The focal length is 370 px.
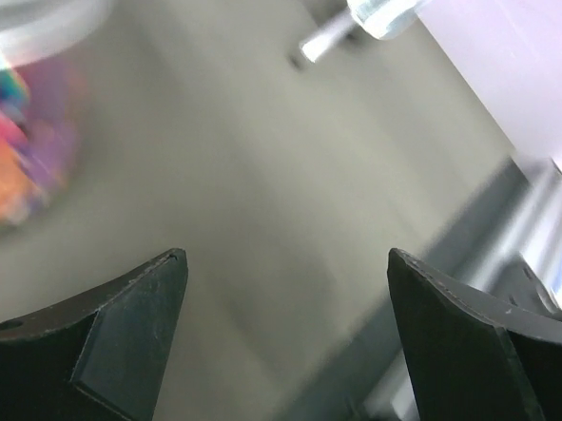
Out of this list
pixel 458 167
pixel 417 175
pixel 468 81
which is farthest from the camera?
pixel 468 81

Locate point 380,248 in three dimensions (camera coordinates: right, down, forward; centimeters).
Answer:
(4.9, 1.8, 18.1)

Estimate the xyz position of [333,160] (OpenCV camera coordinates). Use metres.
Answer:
(0.026, -0.025, 0.187)

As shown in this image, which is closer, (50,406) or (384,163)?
(50,406)

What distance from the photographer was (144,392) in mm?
109

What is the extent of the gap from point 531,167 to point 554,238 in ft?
0.196

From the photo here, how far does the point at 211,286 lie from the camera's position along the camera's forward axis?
13.4cm

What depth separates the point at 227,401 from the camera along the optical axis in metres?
0.123

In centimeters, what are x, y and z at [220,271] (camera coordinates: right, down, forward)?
(-2.3, 2.3, 13.8)

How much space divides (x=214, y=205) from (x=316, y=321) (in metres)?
0.062

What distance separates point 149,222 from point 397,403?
12.6cm

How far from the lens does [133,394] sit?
101mm

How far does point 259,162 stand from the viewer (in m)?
0.164

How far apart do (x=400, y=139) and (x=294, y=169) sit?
0.084m

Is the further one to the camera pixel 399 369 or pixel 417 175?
pixel 417 175

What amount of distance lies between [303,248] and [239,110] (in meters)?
0.069

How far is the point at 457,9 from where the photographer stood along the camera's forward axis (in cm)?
32.5

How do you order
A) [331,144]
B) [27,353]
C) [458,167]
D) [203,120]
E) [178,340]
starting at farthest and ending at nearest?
[458,167], [331,144], [203,120], [178,340], [27,353]

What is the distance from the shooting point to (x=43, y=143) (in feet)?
0.404

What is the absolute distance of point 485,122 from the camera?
0.280m

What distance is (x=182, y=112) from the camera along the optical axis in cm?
15.4

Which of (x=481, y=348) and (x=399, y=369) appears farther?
(x=399, y=369)
